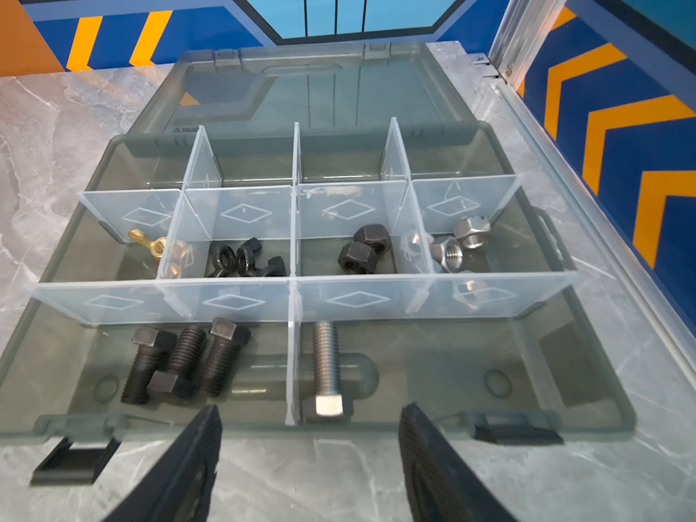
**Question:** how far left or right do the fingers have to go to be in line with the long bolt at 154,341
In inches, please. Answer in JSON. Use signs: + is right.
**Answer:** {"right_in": -3.7}

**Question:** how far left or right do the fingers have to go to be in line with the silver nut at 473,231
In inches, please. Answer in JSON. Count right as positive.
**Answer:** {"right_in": 4.4}

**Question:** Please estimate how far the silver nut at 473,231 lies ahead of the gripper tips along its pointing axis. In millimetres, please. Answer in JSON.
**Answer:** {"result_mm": 129}

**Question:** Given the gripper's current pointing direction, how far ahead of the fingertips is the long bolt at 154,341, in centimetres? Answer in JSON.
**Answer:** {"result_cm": 7.1}

